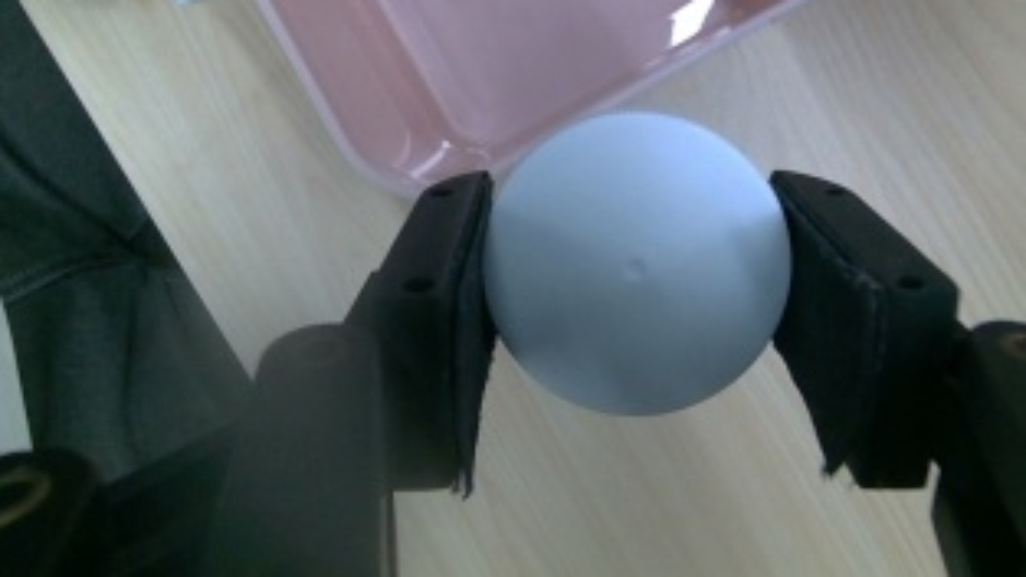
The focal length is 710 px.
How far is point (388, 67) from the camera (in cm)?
28.3
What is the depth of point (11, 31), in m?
0.364
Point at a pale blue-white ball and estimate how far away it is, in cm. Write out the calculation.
Location: (637, 260)
Opposite edges: (639, 113), (639, 414)
Span in the image = 414 - 113 = 301 px
True span ≈ 3.9 cm
Distance = focal length · true span / span in the image = 710 · 3.9 / 301 = 9.2 cm
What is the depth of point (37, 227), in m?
0.395
